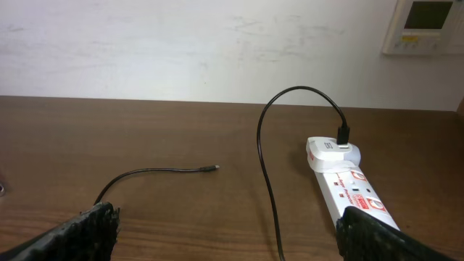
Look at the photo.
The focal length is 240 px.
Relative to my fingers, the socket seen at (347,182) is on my right.
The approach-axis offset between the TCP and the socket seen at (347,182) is 19.3 centimeters.
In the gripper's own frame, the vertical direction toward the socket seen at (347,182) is down.
